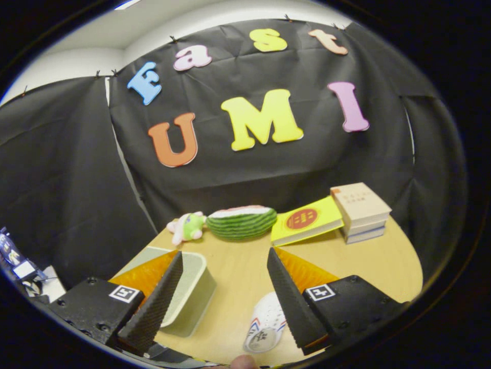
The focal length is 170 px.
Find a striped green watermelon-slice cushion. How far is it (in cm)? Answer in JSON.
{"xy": [241, 221], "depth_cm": 59.6}
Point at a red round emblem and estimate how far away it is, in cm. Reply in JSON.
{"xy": [304, 221], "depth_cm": 54.9}
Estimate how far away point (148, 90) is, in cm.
74.7
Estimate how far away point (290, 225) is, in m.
0.58
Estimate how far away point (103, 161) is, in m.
0.82
